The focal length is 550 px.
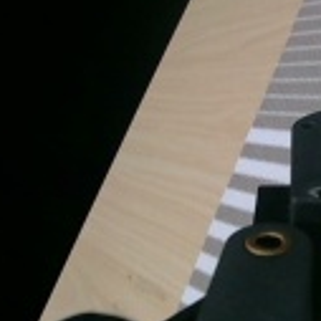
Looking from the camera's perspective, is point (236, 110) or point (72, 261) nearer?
point (236, 110)

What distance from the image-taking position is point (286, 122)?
352mm

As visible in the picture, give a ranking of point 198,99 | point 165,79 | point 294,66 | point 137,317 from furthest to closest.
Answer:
point 165,79 > point 198,99 > point 137,317 > point 294,66

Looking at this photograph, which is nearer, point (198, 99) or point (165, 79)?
point (198, 99)

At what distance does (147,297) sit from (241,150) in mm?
122

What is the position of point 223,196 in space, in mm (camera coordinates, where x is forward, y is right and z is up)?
(378, 43, -24)

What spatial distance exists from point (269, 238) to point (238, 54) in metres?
0.383

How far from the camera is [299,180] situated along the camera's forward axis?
82 millimetres

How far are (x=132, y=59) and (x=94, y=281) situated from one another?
768 mm

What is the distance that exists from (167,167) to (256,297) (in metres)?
0.396

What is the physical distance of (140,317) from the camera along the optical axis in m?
0.405

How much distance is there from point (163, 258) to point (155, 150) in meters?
0.112

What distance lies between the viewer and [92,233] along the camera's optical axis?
20.63 inches

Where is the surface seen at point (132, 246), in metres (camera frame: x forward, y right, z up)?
(0.454, -0.019, -0.066)

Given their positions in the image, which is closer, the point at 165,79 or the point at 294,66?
the point at 294,66

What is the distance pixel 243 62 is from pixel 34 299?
2.800 feet

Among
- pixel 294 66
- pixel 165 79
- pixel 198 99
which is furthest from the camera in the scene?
pixel 165 79

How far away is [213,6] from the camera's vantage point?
1.696ft

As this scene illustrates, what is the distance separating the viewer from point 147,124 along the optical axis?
1.714 ft

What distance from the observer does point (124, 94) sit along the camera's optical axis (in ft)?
3.896

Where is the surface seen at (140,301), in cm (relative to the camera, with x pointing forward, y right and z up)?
(41.3, -1.2, -10.0)

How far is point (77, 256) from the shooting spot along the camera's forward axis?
1.738 ft

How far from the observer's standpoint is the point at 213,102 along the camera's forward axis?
441mm
